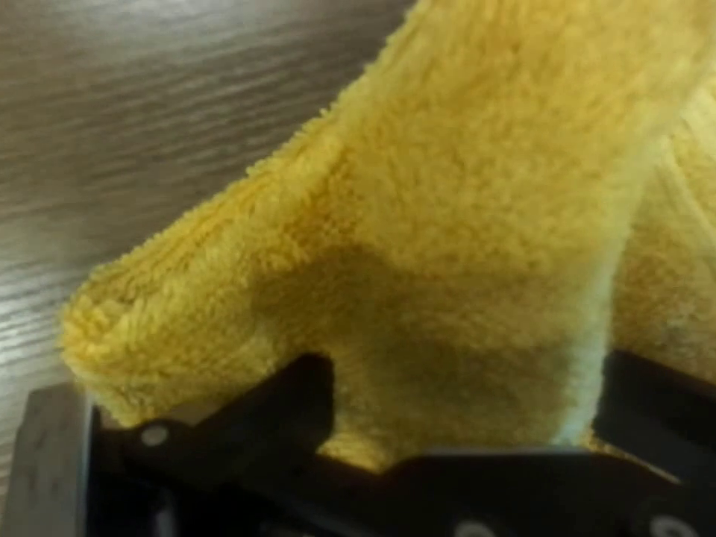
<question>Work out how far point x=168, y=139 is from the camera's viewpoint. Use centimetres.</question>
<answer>12.1</answer>
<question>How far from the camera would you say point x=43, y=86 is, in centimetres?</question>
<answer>11.8</answer>
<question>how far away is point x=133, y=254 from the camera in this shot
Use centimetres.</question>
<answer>12.5</answer>
